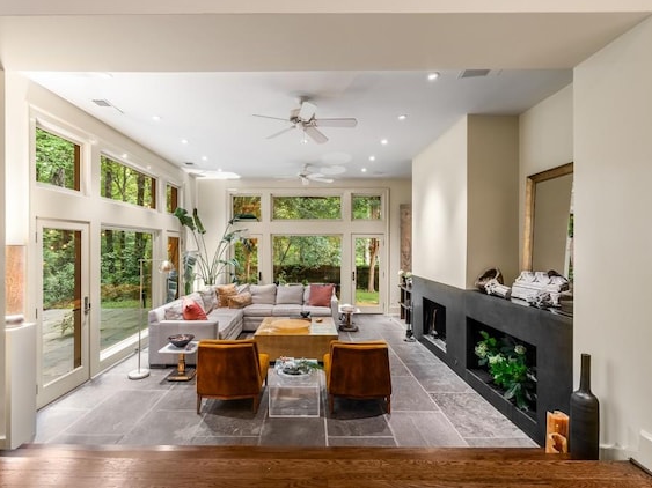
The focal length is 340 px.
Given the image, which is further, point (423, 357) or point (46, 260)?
point (423, 357)

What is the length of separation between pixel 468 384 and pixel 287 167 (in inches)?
209

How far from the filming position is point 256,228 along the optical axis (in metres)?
8.64

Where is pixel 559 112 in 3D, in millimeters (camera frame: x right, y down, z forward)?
(2494, -1408, 3764)

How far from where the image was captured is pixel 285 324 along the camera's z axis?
17.7ft

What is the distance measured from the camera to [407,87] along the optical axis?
12.1ft

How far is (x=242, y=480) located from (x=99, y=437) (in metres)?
2.19

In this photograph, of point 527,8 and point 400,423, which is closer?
point 527,8

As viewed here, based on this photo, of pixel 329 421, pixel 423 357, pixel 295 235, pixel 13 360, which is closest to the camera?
pixel 13 360

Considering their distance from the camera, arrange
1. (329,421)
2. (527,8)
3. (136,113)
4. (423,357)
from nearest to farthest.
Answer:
1. (527,8)
2. (329,421)
3. (136,113)
4. (423,357)

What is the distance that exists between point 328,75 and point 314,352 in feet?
11.7

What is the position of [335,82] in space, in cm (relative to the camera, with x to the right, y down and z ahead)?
(9, -170, 356)

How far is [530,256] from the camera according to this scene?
4.17 metres

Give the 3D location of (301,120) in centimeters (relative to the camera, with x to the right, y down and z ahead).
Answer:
(-30, -146, 400)

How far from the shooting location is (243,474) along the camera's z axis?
5.86 ft

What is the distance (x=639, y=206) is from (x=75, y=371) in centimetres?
560

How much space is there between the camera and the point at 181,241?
7.77m

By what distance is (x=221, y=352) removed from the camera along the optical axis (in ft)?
11.2

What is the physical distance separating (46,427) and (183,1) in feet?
12.9

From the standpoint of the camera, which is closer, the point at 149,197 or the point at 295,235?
the point at 149,197

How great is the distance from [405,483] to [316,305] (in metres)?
5.59

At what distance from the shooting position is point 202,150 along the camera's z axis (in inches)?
242

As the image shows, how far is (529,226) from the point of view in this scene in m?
4.21
